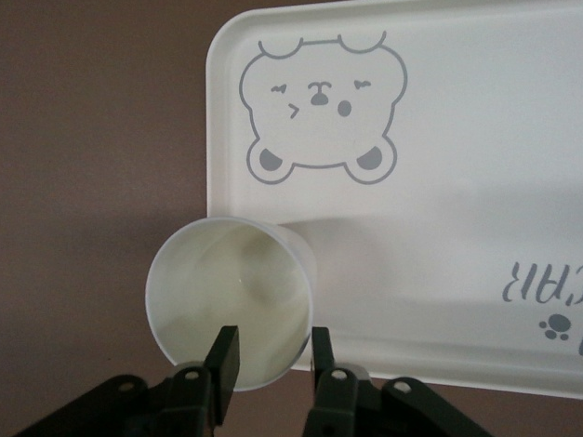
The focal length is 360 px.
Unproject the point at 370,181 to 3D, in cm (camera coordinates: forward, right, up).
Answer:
(22.0, 4.8, 2.2)

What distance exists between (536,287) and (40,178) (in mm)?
348

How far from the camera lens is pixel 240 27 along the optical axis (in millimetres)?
224

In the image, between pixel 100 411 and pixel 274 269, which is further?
pixel 274 269

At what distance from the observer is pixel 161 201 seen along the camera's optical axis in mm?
254

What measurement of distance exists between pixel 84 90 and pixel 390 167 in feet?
0.735

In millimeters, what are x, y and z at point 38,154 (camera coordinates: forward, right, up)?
(275, -192, 48)

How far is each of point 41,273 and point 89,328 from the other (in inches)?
2.31

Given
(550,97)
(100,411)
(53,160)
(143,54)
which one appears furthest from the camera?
(53,160)

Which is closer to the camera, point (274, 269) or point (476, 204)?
point (476, 204)

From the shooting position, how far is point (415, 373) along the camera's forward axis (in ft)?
0.703

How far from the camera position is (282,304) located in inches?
9.05

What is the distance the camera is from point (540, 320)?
20.4cm

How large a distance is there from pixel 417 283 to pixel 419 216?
41 millimetres

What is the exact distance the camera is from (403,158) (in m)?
0.215

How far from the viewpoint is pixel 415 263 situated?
0.217 m

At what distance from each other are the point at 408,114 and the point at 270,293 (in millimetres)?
139

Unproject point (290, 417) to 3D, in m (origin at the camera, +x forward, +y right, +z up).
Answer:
(0.241, -0.001, -0.135)

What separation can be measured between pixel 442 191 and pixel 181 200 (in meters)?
0.170

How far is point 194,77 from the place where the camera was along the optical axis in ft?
0.798

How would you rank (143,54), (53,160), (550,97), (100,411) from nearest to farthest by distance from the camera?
(100,411), (550,97), (143,54), (53,160)

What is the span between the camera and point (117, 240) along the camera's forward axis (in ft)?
0.865

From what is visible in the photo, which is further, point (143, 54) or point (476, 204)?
point (143, 54)
